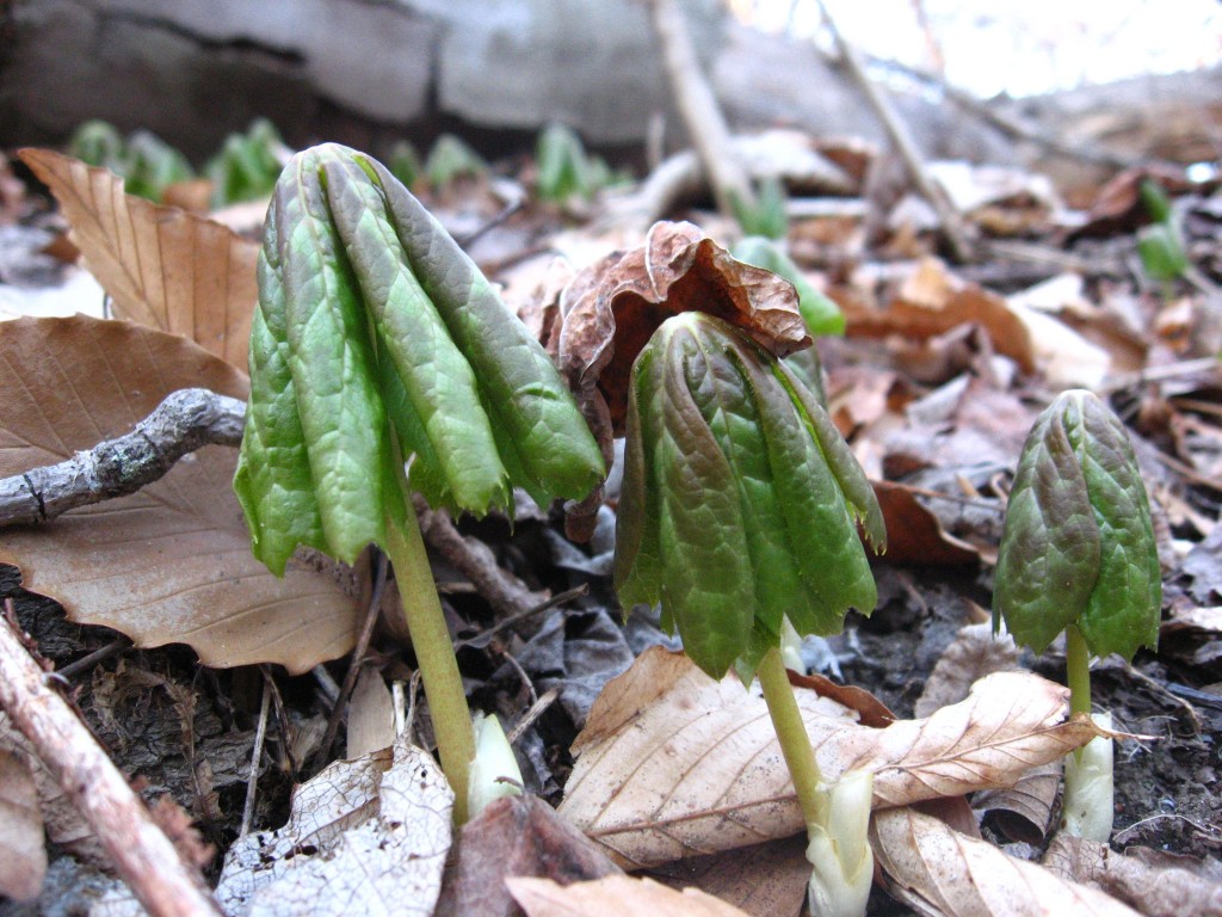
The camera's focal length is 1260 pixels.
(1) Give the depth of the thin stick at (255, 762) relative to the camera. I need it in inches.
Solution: 8.6
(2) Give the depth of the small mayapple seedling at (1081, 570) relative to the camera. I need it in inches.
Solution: 8.3
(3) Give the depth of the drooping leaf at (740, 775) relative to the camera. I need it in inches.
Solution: 8.5
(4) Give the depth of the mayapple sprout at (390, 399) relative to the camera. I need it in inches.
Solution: 7.7
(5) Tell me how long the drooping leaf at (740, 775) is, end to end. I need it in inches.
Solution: 3.5
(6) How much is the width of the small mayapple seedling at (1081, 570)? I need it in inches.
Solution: 1.1
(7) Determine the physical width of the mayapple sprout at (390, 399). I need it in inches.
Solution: 1.9
